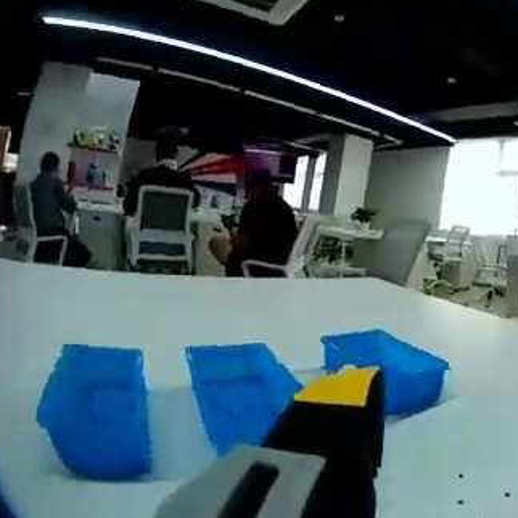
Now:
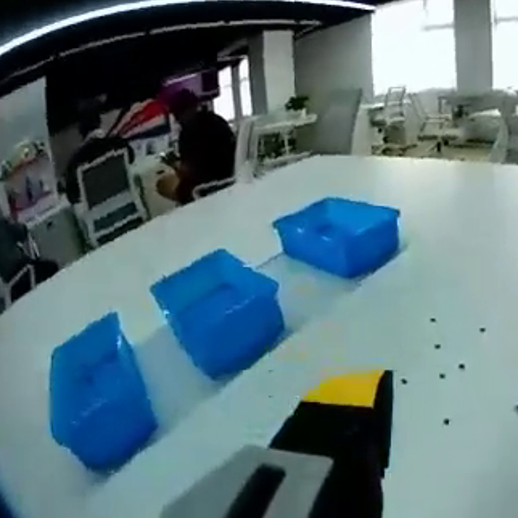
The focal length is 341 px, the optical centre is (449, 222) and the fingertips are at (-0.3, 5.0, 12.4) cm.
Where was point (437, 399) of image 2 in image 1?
out of view
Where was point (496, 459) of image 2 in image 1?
out of view
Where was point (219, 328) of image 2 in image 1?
[245, 421]
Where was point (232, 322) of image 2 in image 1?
[257, 417]
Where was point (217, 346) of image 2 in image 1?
[237, 435]
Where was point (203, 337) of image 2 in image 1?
[227, 422]
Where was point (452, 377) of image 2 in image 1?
out of view
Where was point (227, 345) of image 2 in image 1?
[245, 434]
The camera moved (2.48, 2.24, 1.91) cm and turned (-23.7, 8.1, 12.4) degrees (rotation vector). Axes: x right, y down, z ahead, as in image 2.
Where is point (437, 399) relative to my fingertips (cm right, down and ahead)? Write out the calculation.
Match in image 1: out of view, so can't triangulate
Depth by eye ≈ 24.2 cm
Right of the camera ≈ -1.0 cm
Down from the camera ≈ 13.8 cm
From the fingertips = (right, down, depth) − fingertips = (-1.0, 13.8, 24.2) − (-0.3, 5.0, 12.4) = (-0.7, 8.8, 11.8) cm
Between the fingers? no
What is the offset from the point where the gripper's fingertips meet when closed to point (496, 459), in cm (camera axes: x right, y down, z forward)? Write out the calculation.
Match in image 1: out of view, so can't triangulate
Depth by eye ≈ 18.8 cm
Right of the camera ≈ 3.1 cm
Down from the camera ≈ 16.0 cm
From the fingertips = (right, down, depth) − fingertips = (3.1, 16.0, 18.8) − (-0.3, 5.0, 12.4) = (3.4, 11.0, 6.4) cm
Between the fingers? no
